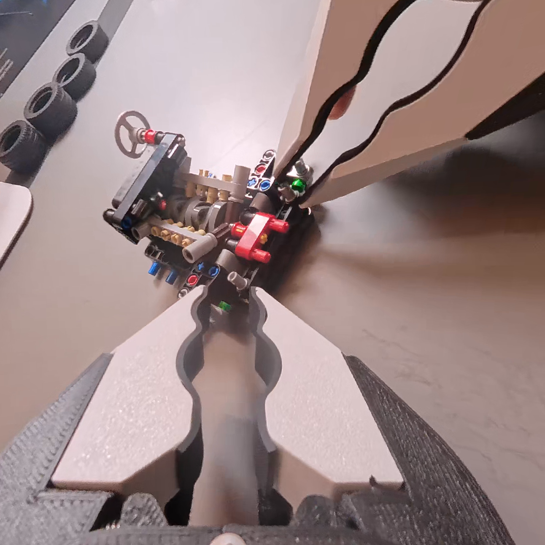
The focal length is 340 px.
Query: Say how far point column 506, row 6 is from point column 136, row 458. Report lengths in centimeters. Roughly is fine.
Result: 15 centimeters
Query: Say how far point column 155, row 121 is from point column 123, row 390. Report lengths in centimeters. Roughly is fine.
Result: 25 centimeters
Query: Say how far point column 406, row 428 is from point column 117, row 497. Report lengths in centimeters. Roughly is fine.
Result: 6 centimeters
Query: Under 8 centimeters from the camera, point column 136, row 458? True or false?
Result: True
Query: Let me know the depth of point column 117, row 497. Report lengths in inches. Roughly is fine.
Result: 2 inches
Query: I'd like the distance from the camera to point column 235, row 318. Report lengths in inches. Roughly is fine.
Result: 7 inches
